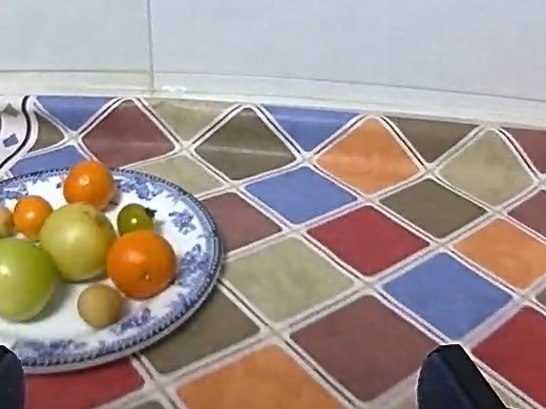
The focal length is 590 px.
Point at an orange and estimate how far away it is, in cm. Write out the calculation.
Position in the image: (141, 259)
Edges: (115, 284), (167, 242)
Apparent span = sqrt((167 - 115)^2 + (284 - 242)^2) = 67 px
Actual span ≈ 4.0 cm
Depth = focal length * actual span / apparent span = 590 * 4.0 / 67 = 35.2 cm
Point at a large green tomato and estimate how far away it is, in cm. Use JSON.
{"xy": [13, 272], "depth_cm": 32.4}
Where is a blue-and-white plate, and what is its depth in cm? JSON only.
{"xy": [56, 340], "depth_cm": 32.0}
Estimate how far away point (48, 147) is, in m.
0.542
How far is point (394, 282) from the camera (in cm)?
37.5
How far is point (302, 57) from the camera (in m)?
0.514
